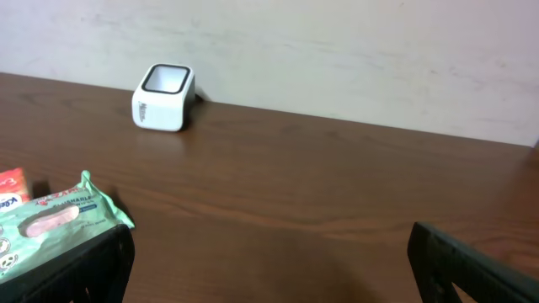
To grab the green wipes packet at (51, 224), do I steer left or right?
left
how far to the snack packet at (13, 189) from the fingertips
12.5 inches
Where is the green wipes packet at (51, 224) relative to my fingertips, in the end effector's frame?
7.8 inches left, 3.7 inches down and 4.9 inches forward
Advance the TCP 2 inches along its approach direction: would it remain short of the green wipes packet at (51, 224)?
yep
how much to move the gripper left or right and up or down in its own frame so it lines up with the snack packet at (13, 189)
10.3 inches left and 3.2 inches down
